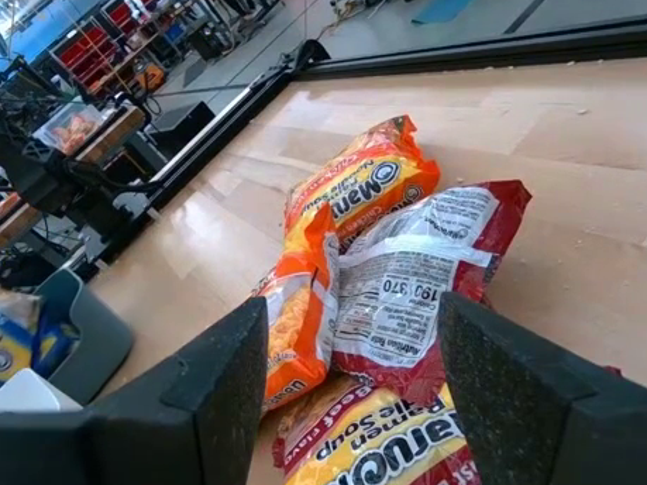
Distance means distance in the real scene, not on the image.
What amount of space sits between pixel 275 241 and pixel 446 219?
0.229 metres

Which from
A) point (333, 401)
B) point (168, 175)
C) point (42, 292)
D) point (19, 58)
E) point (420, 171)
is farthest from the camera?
point (19, 58)

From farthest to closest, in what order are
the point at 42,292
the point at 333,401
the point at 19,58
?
the point at 19,58, the point at 42,292, the point at 333,401

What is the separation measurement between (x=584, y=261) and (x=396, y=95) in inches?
12.45

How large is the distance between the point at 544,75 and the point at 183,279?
38.7 centimetres

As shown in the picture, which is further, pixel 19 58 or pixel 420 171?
pixel 19 58

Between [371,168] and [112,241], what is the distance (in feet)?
1.603

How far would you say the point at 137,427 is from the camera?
0.044 meters

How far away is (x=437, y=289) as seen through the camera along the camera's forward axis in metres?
0.203

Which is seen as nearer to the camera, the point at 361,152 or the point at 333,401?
the point at 333,401

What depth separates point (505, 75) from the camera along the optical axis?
40.0cm

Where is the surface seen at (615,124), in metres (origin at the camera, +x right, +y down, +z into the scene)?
(0.181, -0.073, 0.288)

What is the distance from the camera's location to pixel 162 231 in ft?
2.074

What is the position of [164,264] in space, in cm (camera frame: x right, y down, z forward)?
(-19.3, 2.7, 55.1)

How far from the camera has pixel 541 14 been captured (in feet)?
7.170

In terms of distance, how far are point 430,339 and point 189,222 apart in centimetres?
47.0

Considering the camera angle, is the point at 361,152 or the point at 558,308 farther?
the point at 361,152

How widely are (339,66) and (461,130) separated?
0.313 m

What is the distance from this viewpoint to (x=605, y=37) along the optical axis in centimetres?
32.9

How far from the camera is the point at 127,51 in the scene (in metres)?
4.281

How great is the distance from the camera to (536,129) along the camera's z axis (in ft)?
1.077

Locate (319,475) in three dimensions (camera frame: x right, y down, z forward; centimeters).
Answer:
(-0.2, 8.3, 16.4)

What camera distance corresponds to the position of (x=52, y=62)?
405.0 centimetres
